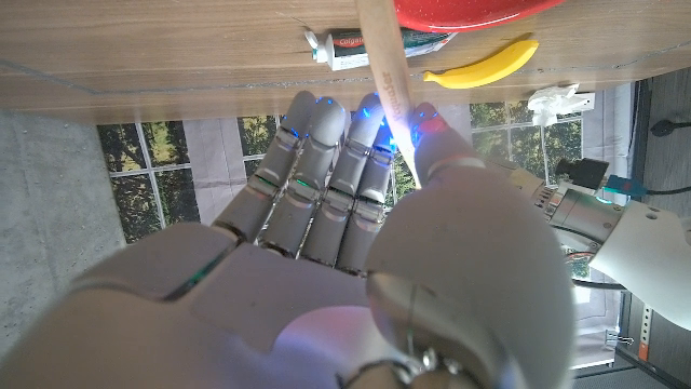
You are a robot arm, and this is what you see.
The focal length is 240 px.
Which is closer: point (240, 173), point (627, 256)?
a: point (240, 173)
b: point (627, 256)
b: point (627, 256)
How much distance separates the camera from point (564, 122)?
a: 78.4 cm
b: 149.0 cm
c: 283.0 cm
a: 78.4 cm
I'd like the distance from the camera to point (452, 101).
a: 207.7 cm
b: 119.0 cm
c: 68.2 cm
c: 68.2 cm
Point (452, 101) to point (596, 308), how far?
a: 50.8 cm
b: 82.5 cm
b: 82.5 cm
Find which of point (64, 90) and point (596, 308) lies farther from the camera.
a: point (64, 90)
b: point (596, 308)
b: point (596, 308)
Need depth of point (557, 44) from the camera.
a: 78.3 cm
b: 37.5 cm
b: 37.5 cm
